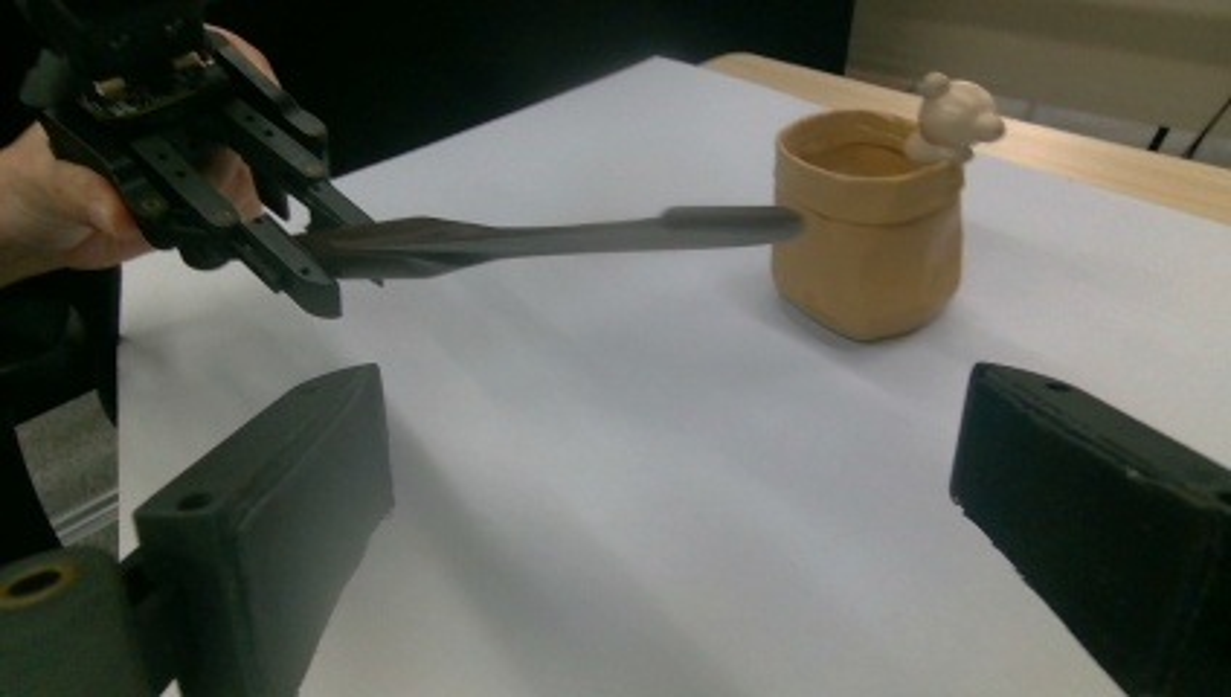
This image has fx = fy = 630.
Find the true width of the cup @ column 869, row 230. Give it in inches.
2.5 in
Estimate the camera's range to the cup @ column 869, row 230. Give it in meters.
0.249 m
